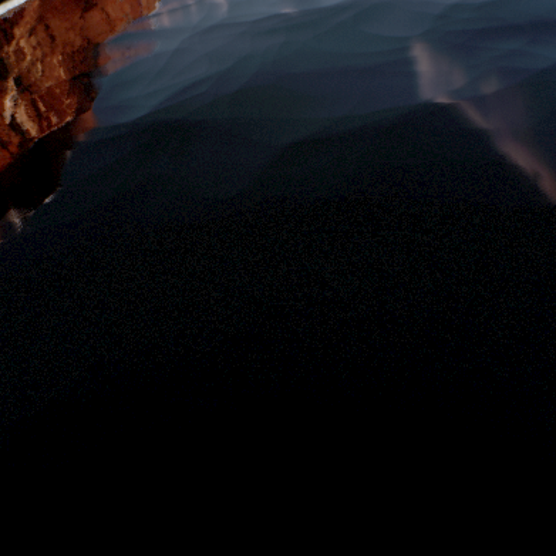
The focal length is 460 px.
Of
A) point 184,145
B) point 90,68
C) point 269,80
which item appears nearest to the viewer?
point 184,145

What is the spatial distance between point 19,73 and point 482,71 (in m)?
18.0

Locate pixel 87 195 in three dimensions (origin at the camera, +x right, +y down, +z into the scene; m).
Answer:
(-5.18, -2.26, 11.57)

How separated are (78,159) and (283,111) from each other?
6348 millimetres

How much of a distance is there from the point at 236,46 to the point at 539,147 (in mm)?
11165

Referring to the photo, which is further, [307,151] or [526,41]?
[526,41]

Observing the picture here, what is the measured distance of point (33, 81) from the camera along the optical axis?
1698 centimetres

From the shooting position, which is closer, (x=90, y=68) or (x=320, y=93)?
(x=320, y=93)

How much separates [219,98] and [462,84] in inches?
280

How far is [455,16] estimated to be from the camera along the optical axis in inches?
633

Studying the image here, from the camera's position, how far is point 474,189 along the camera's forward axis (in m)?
10.3

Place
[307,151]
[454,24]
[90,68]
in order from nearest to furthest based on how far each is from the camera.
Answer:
[307,151] → [454,24] → [90,68]

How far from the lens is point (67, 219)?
10991 millimetres

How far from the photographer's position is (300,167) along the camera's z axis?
37.5 ft

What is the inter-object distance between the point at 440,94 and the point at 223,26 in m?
10.3

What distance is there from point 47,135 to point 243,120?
673cm

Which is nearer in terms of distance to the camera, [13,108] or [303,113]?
[303,113]

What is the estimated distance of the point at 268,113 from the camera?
523 inches

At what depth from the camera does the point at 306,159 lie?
11592mm

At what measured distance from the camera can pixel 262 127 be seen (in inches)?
504

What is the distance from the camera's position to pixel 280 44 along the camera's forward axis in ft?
53.7

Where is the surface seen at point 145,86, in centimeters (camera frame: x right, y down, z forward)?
(-482, -705, 1541)

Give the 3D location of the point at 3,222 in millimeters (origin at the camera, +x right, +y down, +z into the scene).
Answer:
(-7356, -1484, 11170)
